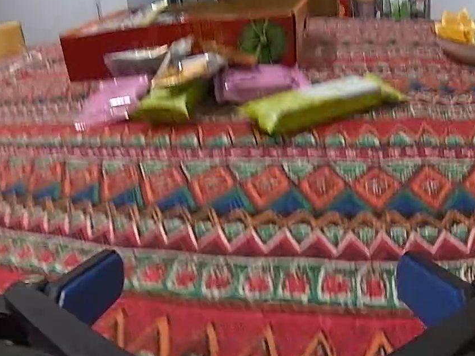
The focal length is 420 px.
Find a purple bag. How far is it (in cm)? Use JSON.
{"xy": [233, 85], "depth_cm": 40.0}
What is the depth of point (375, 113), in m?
0.361
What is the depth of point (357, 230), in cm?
22.2
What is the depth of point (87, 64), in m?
0.531
